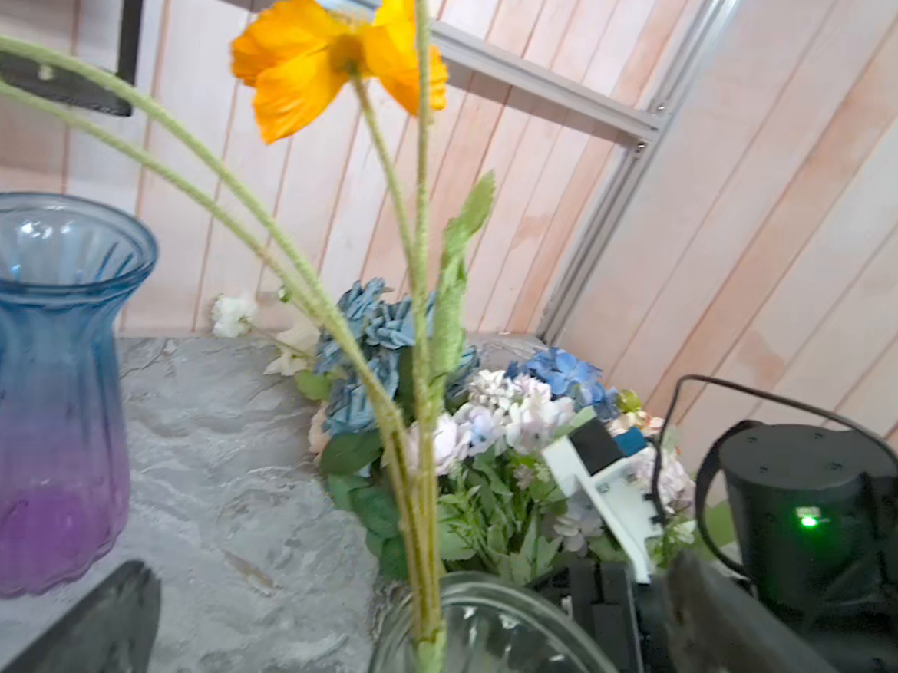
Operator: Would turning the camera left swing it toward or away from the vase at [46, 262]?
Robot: Toward.
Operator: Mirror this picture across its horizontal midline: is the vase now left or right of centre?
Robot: Left.
